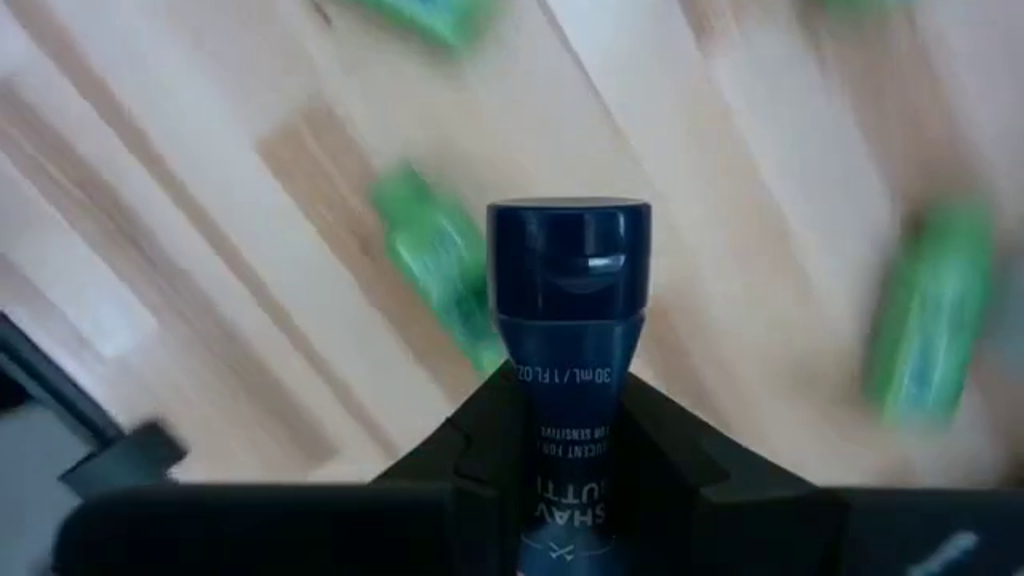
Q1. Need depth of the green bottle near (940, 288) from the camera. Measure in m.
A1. Approximately 0.216m.

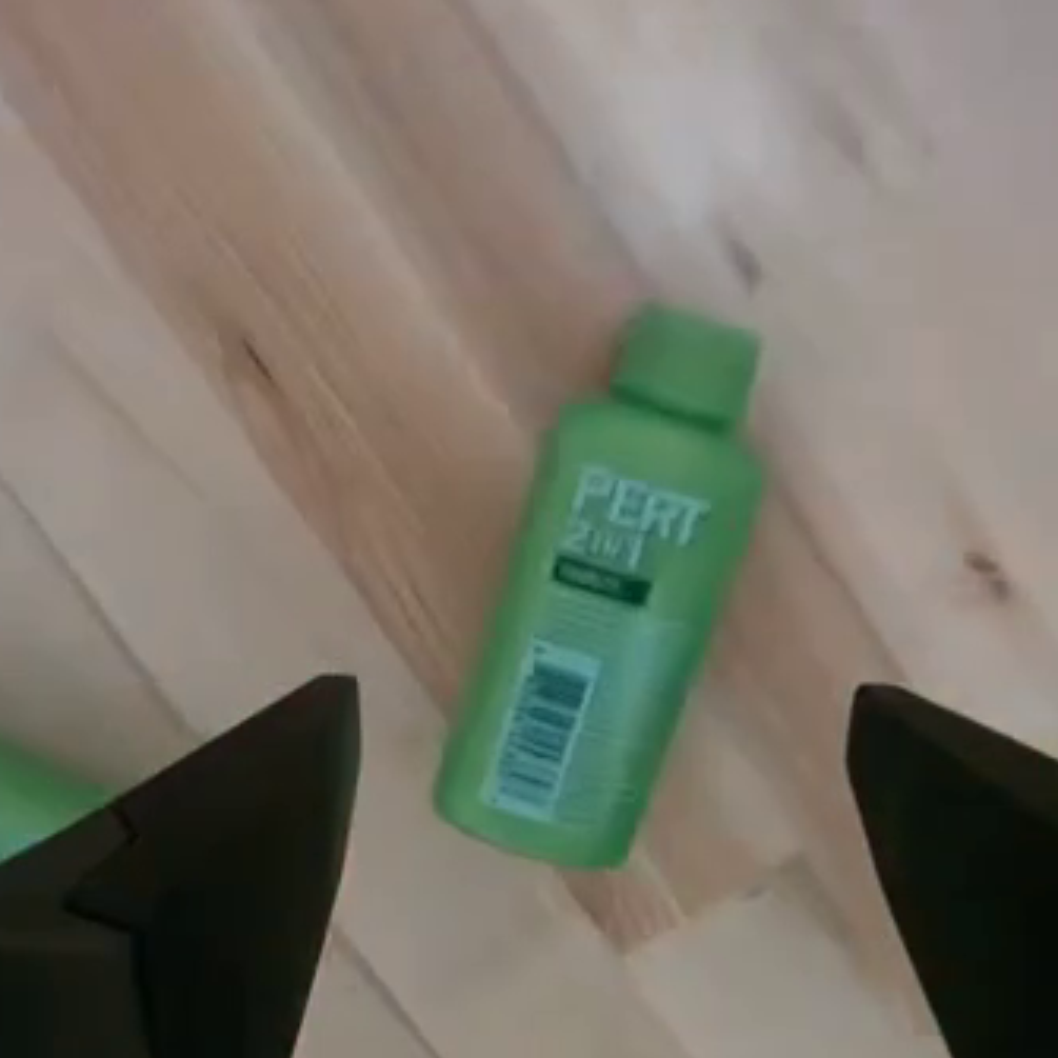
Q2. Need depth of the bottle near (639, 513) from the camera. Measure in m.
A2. Approximately 0.168m.

